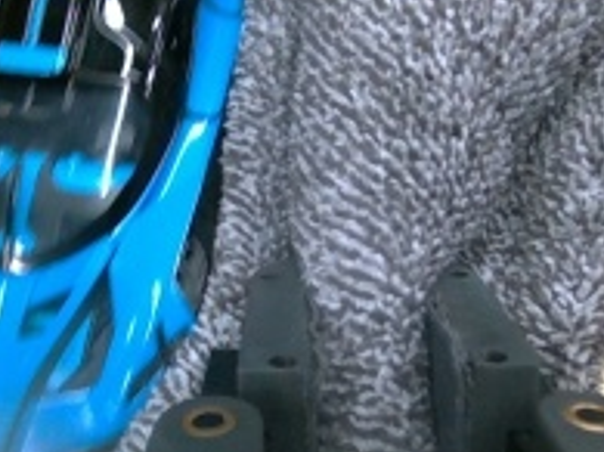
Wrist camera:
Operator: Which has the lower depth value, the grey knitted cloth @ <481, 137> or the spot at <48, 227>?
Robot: grey knitted cloth @ <481, 137>
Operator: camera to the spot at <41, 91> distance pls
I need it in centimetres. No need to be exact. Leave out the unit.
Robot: 11
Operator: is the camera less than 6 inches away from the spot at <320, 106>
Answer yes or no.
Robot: yes
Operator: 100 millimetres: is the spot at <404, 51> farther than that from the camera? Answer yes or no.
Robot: no
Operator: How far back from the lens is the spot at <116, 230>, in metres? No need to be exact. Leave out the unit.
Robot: 0.11
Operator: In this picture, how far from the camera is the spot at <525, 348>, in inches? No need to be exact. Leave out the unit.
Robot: 3
